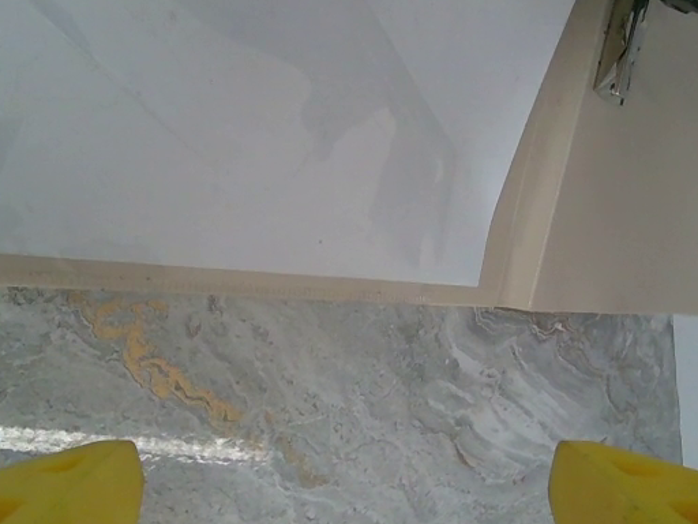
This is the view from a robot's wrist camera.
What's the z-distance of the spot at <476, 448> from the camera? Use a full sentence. The spot at <476, 448> has a depth from the camera of 26.7 cm.
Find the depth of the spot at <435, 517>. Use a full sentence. The depth of the spot at <435, 517> is 26.1 cm.
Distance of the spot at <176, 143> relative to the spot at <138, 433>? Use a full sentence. The segment joining the spot at <138, 433> and the spot at <176, 143> has a length of 8.7 cm.
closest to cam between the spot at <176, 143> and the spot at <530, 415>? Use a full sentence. Of the spot at <530, 415> and the spot at <176, 143>, the one nearer the lens is the spot at <176, 143>.
